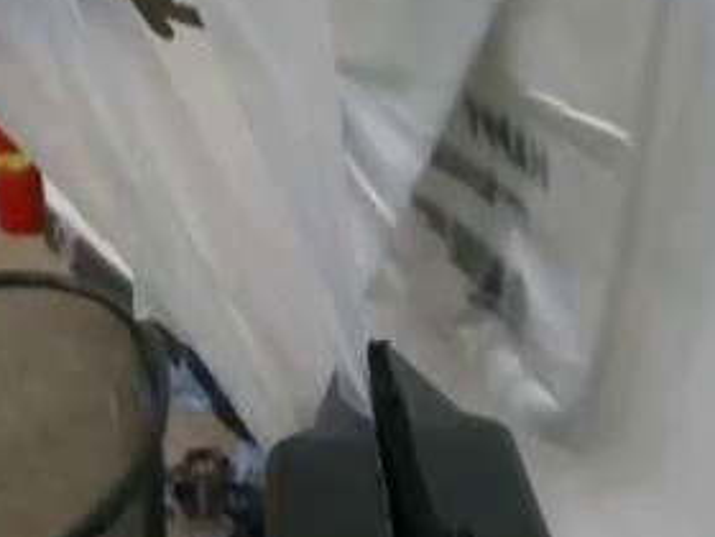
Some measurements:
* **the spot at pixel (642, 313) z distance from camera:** 433mm
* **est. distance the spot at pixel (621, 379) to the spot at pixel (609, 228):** 65mm
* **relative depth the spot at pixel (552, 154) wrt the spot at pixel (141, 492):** 111mm
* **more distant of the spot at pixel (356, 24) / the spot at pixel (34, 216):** the spot at pixel (34, 216)
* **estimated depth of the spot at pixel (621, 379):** 449mm
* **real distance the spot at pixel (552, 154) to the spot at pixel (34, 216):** 918mm
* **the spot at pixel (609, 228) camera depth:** 424mm
